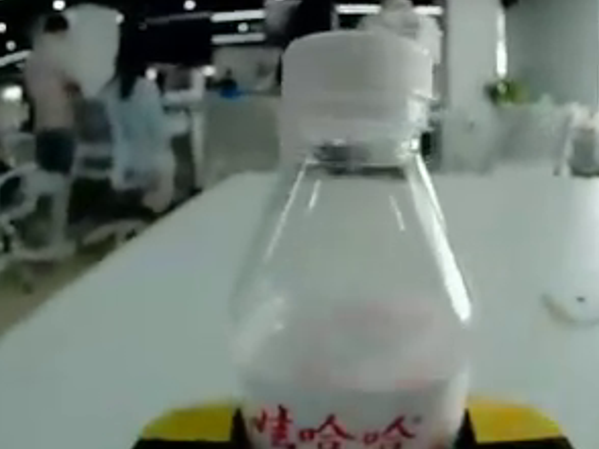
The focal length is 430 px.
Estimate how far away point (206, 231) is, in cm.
52.2
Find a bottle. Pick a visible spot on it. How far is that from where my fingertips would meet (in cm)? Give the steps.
Where the fingertips would meet: at (338, 384), depth ≈ 12.4 cm
Bottle: at (351, 315), depth ≈ 7.6 cm
Forward = object depth - fingertip depth = 7.6 - 12.4 = -4.8 cm
Right of the fingertips ≈ 0.3 cm
Down from the fingertips ≈ -3.3 cm
Straight-line distance = sqrt(forward^2 + right^2 + down^2) = sqrt((-4.8)^2 + 0.3^2 + (-3.3)^2) = 5.8 cm
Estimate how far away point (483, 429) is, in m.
0.085
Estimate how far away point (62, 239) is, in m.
2.254
